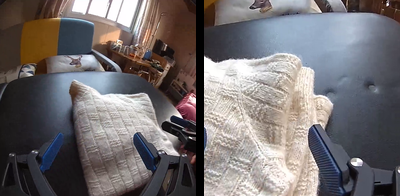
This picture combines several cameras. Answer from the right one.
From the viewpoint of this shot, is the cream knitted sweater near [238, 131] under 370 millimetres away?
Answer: Yes
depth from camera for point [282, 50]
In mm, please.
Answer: Around 362 millimetres
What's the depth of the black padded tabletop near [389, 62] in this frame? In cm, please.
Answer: Around 34.6 centimetres
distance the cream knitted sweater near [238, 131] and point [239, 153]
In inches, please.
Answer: Around 0.9 inches
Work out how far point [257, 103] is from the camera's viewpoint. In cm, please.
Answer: Around 17.3 centimetres
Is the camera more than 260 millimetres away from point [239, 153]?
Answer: No
